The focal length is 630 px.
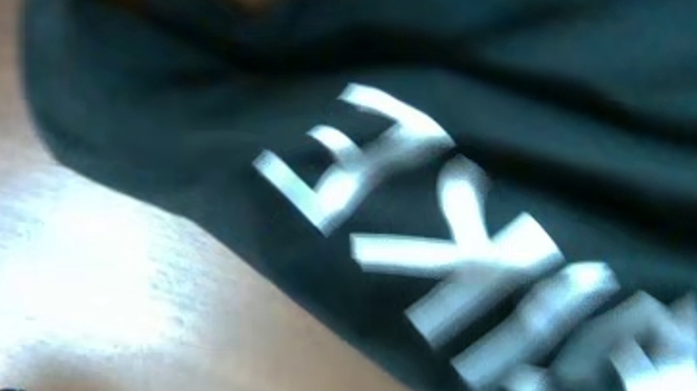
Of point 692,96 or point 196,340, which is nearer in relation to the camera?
point 692,96

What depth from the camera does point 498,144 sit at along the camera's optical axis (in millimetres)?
281

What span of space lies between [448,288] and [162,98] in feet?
0.580

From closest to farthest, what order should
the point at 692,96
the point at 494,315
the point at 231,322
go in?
the point at 692,96
the point at 494,315
the point at 231,322

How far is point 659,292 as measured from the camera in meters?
0.271

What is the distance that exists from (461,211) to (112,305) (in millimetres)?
235

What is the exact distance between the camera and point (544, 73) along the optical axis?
0.881ft

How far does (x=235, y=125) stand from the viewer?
1.030 feet

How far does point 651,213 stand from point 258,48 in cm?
19.7

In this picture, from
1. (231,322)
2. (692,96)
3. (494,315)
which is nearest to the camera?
(692,96)

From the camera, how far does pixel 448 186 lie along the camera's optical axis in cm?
29.2

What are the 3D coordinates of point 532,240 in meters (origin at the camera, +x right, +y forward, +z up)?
(0.083, 0.284, -0.020)

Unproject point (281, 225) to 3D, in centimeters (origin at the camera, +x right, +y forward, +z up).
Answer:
(-3.5, 32.6, -1.6)

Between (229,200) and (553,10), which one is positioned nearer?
(553,10)

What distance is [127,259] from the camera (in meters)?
0.378

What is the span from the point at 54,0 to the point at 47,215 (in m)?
0.136

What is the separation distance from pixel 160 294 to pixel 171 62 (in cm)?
14.1

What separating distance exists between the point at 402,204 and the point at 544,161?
0.068 meters

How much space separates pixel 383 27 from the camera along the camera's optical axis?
289 millimetres

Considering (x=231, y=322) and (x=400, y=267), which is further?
(x=231, y=322)

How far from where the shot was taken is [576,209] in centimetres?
27.5

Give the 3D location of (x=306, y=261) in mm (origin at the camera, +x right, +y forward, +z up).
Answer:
(-22, 325, -35)

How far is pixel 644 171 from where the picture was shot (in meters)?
0.263
